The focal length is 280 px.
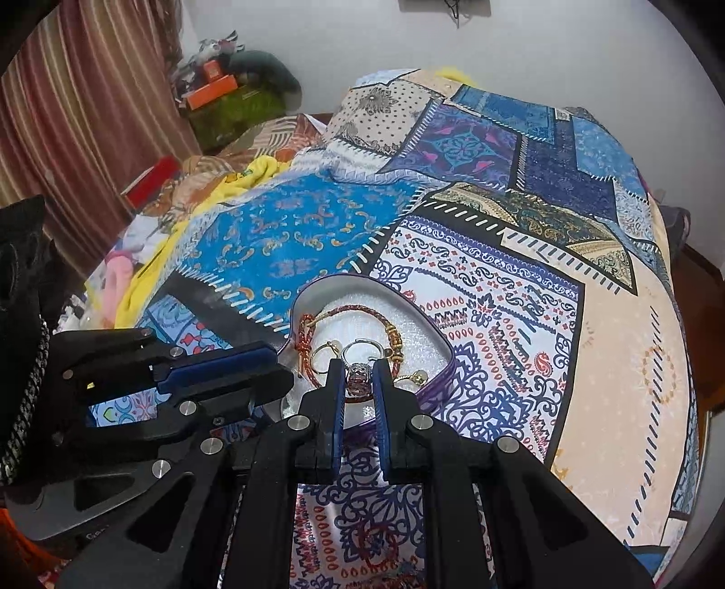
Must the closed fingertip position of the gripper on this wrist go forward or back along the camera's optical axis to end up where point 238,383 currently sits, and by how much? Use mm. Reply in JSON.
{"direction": "back", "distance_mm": 28}

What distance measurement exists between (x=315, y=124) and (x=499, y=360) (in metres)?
0.97

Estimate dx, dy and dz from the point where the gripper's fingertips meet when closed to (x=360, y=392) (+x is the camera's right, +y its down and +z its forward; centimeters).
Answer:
(0.2, 0.9, 0.2)

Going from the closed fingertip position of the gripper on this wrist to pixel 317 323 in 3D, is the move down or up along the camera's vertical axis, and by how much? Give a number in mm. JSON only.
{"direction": "up", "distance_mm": 22}

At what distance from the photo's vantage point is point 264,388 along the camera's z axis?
4.28 inches

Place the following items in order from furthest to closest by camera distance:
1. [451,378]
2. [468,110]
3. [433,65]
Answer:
1. [433,65]
2. [468,110]
3. [451,378]

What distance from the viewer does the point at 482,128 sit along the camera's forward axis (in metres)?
0.42

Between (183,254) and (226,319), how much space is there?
0.17 metres

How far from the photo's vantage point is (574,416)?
12.6cm

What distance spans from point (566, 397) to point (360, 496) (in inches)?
5.57

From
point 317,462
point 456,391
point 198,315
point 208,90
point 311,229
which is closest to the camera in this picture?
point 317,462

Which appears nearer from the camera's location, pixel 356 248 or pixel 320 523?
pixel 320 523

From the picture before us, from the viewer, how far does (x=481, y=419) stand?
13.8cm

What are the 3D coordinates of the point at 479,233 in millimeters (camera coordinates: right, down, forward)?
(108, -57, 219)

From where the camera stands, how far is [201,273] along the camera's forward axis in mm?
248

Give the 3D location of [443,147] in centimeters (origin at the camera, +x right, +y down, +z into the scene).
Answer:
(15.9, -26.7, 42.3)

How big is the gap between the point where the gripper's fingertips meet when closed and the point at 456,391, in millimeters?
66

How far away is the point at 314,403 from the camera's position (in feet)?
0.30

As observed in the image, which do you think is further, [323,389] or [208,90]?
[208,90]

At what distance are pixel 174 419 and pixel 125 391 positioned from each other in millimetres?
46

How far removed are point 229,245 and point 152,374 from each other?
193 millimetres

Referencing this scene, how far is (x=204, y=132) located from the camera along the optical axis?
1.31 meters

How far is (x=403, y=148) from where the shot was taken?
440 millimetres

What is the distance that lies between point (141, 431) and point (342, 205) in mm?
277

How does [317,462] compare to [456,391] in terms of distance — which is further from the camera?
[456,391]

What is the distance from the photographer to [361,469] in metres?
0.13

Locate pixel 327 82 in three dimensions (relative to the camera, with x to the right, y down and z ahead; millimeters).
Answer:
(-147, -1232, 1233)
